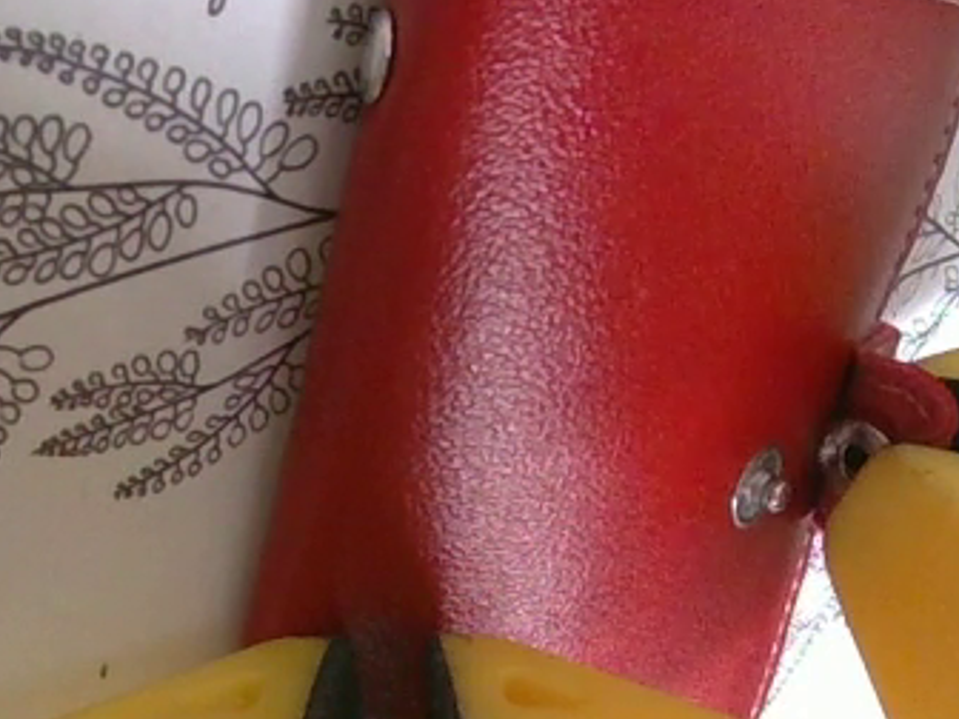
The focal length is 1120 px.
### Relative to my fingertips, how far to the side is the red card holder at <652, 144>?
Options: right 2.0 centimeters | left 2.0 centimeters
right 2.0 centimeters

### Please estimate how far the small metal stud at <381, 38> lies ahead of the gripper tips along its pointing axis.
1.1 centimeters

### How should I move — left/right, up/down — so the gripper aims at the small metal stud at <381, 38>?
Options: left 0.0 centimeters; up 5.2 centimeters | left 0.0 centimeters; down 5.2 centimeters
left 0.0 centimeters; up 5.2 centimeters

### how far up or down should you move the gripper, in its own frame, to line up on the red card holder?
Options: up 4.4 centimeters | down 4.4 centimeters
up 4.4 centimeters

